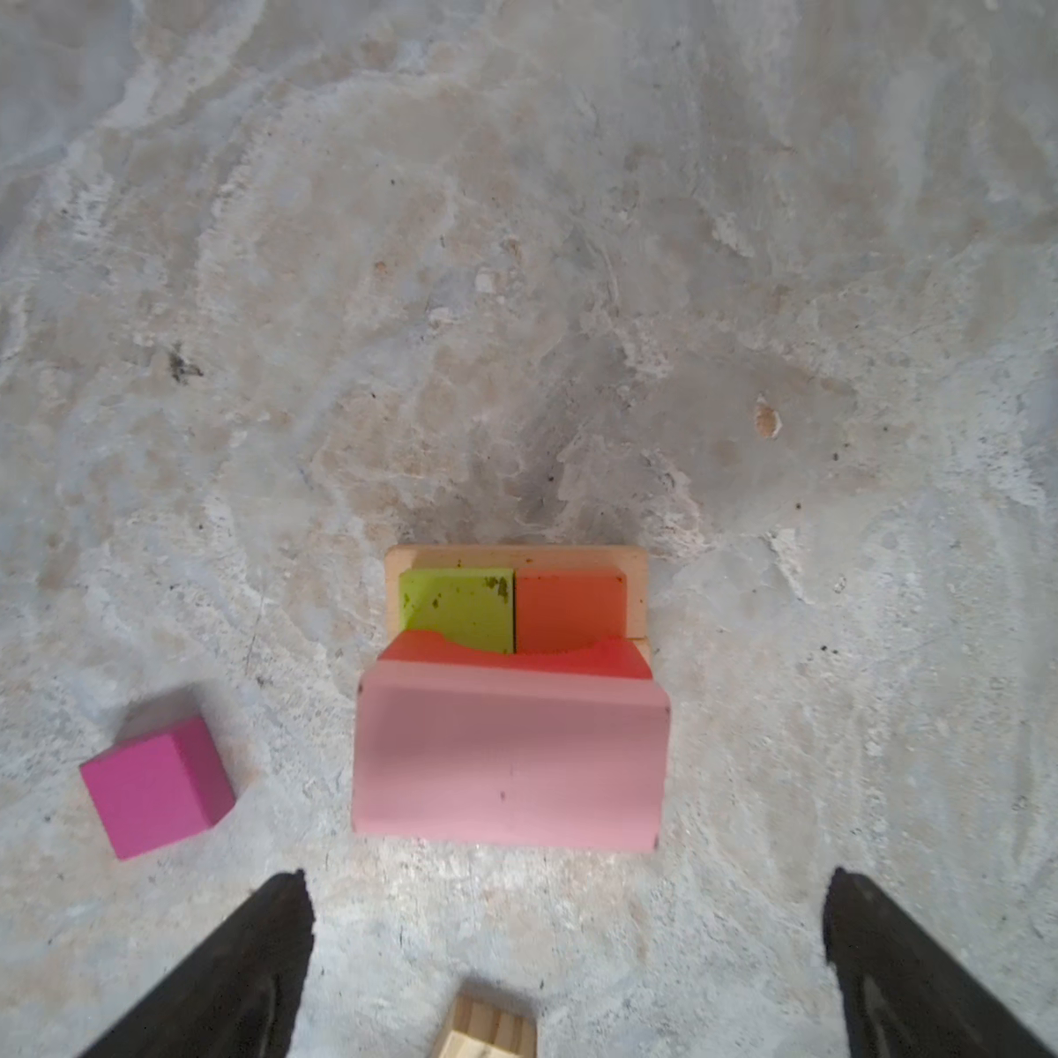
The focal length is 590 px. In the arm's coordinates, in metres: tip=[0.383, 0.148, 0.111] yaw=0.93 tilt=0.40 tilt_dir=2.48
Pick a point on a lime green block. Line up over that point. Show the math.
Lime green block: pixel (456, 604)
Going straight down, the gripper lands at: (556, 846)
Offset right in the picture ~ -0.026 m
Offset up in the picture ~ 0.037 m
Picture right, in the arm's axes = (cos(yaw), sin(yaw)) = (cos(0.93), sin(0.93)) = (0.598, 0.802)
Picture up, in the arm's axes = (-sin(yaw), cos(yaw)) = (-0.802, 0.598)
Move = offset right * picture right + offset up * picture up = -0.026 * (0.598, 0.802) + 0.037 * (-0.802, 0.598) = (-0.045, 0.001) m
Goal = tip + move = (0.383, 0.148) + (-0.045, 0.001) = (0.338, 0.149) m
Distance to move = sqrt((-0.045)**2 + 0.001**2) = 0.045 m
Lined up to begin with (within 0.02 m)? 0.045 >= 0.02, so no
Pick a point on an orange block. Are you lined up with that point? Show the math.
Orange block: pixel (568, 614)
Going straight down, the gripper lands at: (556, 846)
Offset right in the picture ~ 0.003 m
Offset up in the picture ~ 0.034 m
Picture right, in the arm's axes = (cos(yaw), sin(yaw)) = (cos(0.93), sin(0.93)) = (0.598, 0.802)
Picture up, in the arm's axes = (-sin(yaw), cos(yaw)) = (-0.802, 0.598)
Move = offset right * picture right + offset up * picture up = 0.003 * (0.598, 0.802) + 0.034 * (-0.802, 0.598) = (-0.025, 0.023) m
Goal = tip + move = (0.383, 0.148) + (-0.025, 0.023) = (0.358, 0.171) m
Distance to move = sqrt((-0.025)**2 + 0.023**2) = 0.034 m
Lined up (within 0.02 m)? 0.034 >= 0.02, so no
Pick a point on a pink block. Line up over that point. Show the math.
Pink block: pixel (162, 795)
Going straight down, the gripper lands at: (556, 846)
Offset right in the picture ~ -0.115 m
Offset up in the picture ~ -0.017 m (as if seen from straight overhead; perspective puts the point's pixel above the landing spot)
Picture right, in the arm's axes = (cos(yaw), sin(yaw)) = (cos(0.93), sin(0.93)) = (0.598, 0.802)
Picture up, in the arm's axes = (-sin(yaw), cos(yaw)) = (-0.802, 0.598)
Move = offset right * picture right + offset up * picture up = -0.115 * (0.598, 0.802) + (-0.017) * (-0.802, 0.598) = (-0.055, -0.102) m
Goal = tip + move = (0.383, 0.148) + (-0.055, -0.102) = (0.328, 0.046) m
Distance to move = sqrt((-0.055)**2 + (-0.102)**2) = 0.116 m
Lined up to begin with (within 0.02 m)? 0.116 >= 0.02, so no
